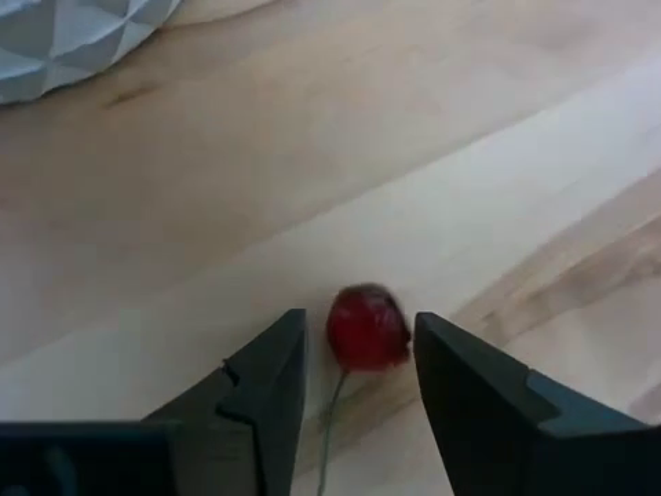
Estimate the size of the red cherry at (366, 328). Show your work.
Real size ~ 2.2 cm
Opposite edges: (350, 286), (382, 370)
Size in the image = sqrt((382 - 350)**2 + (370 - 286)**2) = 90 px
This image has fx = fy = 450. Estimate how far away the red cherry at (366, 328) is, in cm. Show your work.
Distance = focal length * real size / size in the image = 450 * 2.2 / 90 = 11.0 cm
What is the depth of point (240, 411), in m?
0.060
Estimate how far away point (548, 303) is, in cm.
12.7
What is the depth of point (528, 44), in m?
0.129
